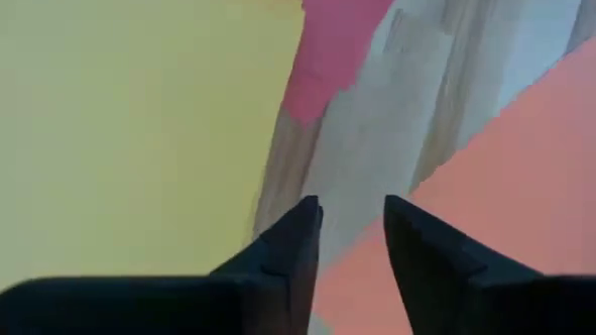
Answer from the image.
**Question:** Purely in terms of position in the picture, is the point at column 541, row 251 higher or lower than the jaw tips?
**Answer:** lower

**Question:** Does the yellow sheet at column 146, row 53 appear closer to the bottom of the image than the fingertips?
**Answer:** no

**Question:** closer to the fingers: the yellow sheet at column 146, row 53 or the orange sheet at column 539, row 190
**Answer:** yellow sheet

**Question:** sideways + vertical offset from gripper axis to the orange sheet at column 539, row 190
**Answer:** right by 155 mm; down by 55 mm

